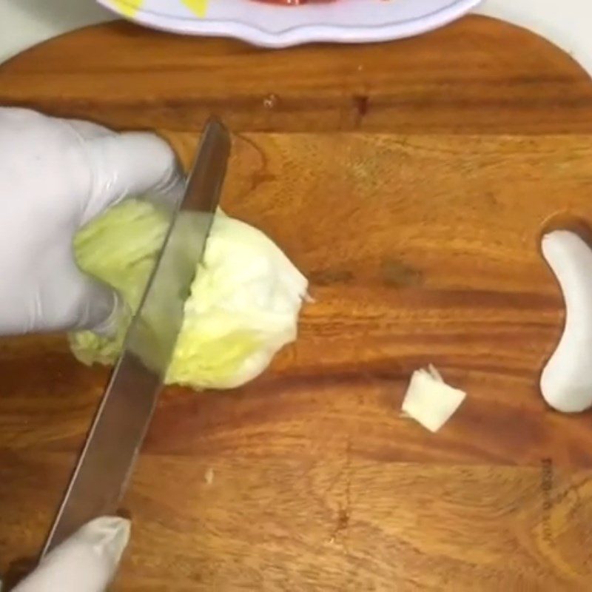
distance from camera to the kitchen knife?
80.7 cm
